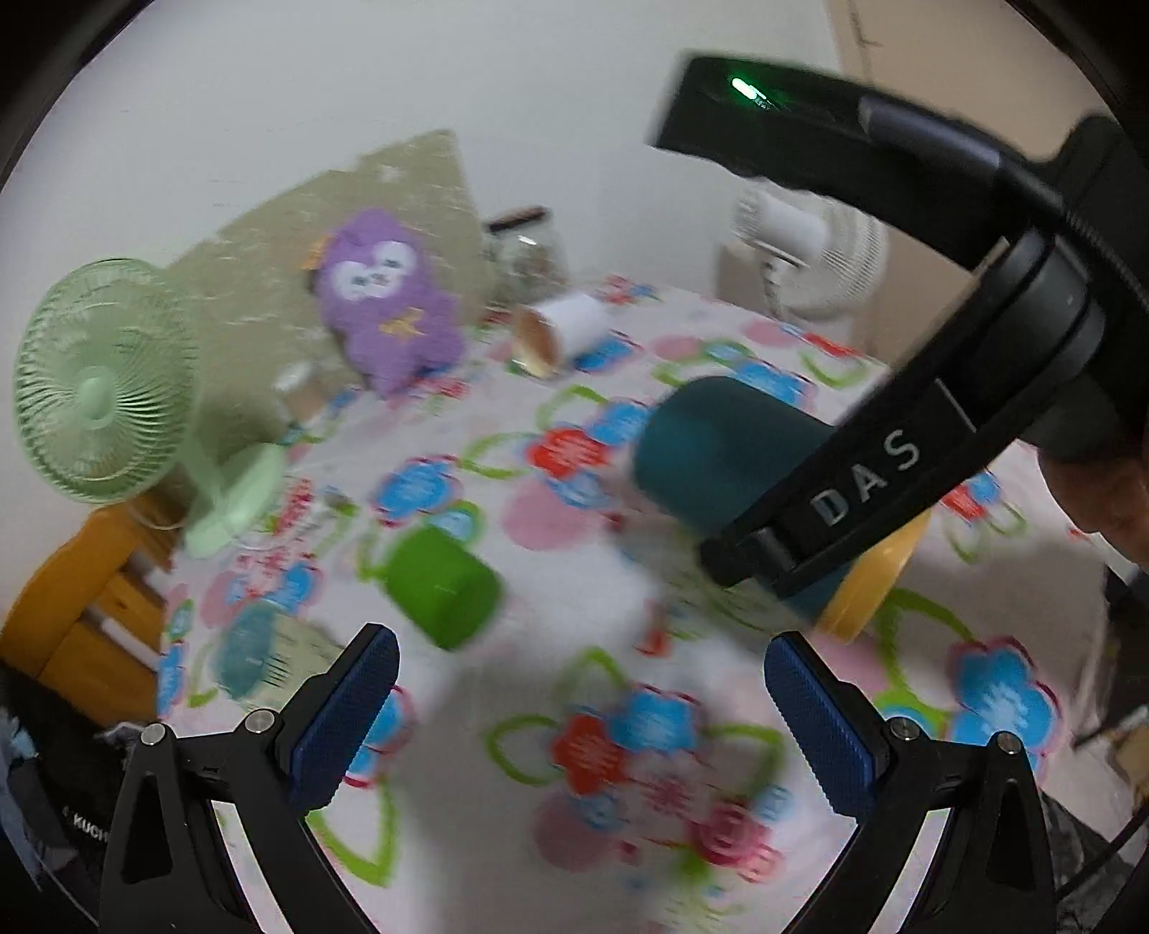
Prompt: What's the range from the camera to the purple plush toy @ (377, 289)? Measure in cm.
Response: Close to 40.0 centimeters.

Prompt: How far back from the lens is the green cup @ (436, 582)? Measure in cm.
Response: Somewhere near 20.0 centimeters.

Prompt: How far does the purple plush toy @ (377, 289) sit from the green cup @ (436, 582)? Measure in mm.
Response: roughly 364 millimeters

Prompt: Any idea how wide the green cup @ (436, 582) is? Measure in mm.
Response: About 62 millimeters.

